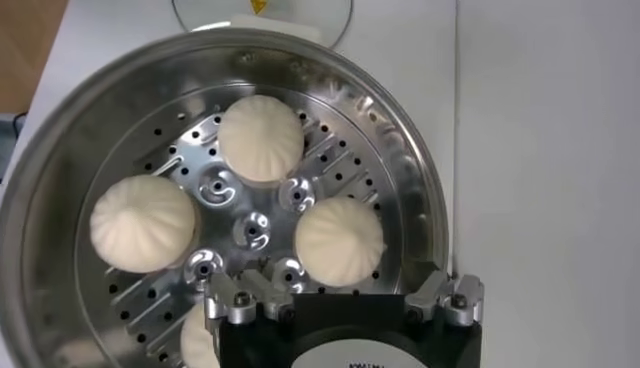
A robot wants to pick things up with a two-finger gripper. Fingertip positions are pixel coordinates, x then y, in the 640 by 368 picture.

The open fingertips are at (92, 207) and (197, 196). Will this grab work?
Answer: No

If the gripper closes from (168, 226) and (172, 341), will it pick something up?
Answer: No

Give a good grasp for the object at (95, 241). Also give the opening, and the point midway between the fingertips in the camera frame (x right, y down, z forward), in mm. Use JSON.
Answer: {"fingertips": [[121, 278], [170, 172]], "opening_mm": 90, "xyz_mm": [-142, 30, 262]}

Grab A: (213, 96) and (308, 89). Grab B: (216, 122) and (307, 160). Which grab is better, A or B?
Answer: B

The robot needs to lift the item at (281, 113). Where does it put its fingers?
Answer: [[210, 146], [310, 139]]

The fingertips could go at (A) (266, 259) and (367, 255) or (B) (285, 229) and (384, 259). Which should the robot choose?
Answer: B

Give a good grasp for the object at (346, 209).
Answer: [[319, 192], [356, 292]]

